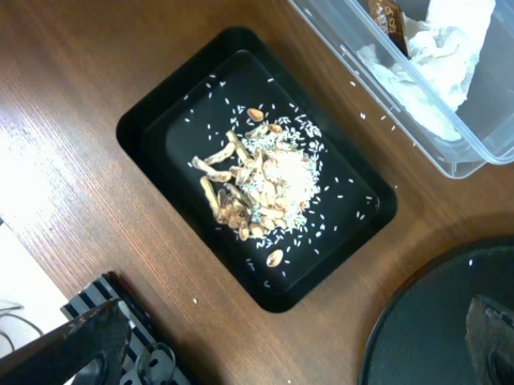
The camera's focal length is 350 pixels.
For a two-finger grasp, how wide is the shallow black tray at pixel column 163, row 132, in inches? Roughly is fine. About 11 inches
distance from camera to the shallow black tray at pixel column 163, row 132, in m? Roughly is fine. About 0.41 meters
